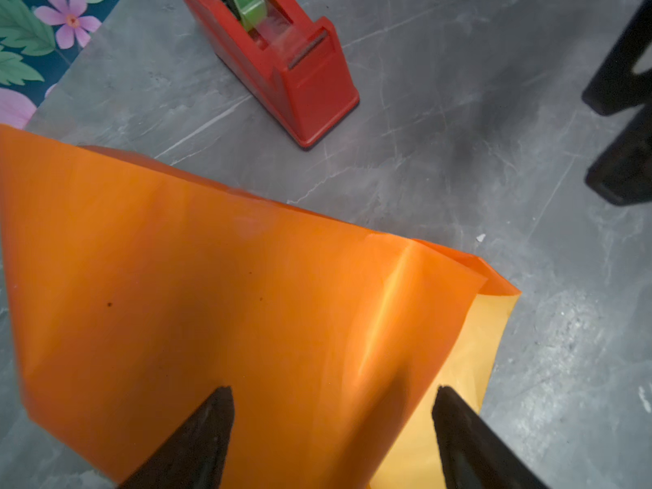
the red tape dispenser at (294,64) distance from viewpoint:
17 cm.
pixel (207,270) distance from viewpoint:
14 cm.
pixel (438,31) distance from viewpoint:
23 cm.
